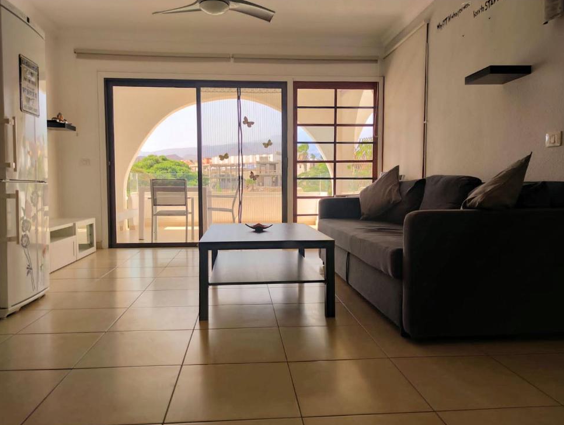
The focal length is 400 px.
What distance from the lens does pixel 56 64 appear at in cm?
494

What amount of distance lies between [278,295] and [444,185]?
1.49 meters

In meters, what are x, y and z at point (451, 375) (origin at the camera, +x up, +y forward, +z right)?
(-0.66, 1.63, 0.68)

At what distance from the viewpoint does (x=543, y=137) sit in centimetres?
252

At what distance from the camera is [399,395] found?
1470 mm

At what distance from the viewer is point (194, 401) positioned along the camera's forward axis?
1.42 metres

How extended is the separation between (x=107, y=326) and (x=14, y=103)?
1.47 metres

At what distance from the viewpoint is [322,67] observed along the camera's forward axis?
17.4 ft

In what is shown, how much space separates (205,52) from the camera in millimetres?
5149

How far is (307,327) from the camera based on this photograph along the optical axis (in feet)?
7.31

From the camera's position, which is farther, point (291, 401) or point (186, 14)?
point (186, 14)

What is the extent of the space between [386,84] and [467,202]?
139 inches

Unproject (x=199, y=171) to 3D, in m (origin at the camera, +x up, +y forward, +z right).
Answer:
(0.54, 5.32, -1.08)

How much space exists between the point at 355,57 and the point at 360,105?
2.00ft

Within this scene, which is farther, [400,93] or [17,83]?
[400,93]

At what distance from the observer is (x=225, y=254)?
332 centimetres

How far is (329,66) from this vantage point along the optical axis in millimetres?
5319

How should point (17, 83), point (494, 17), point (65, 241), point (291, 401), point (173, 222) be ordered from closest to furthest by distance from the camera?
point (291, 401) < point (17, 83) < point (494, 17) < point (65, 241) < point (173, 222)

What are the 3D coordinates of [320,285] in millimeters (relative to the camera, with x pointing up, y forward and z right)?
(-571, 3177, 300)

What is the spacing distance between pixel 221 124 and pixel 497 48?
336 cm

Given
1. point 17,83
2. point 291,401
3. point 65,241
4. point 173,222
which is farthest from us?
point 173,222

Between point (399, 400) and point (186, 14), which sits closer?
point (399, 400)

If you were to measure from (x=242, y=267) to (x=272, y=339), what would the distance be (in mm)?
773
